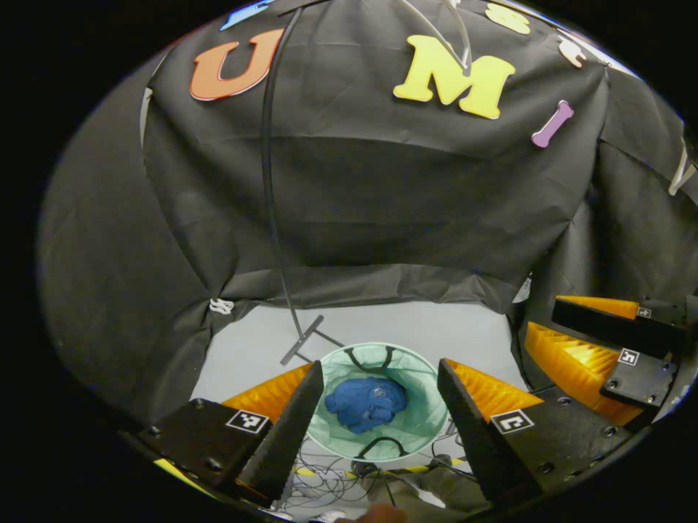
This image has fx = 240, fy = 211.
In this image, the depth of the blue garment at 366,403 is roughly 54.4 cm.
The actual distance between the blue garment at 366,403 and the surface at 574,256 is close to 94.5 cm.
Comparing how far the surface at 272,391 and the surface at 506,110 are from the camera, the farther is the surface at 506,110.
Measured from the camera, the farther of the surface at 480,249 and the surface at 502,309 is the surface at 502,309.
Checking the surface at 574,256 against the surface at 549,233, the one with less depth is the surface at 574,256.
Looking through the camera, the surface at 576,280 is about 53.7 cm away.
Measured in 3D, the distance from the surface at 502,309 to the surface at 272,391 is 120.4 cm.
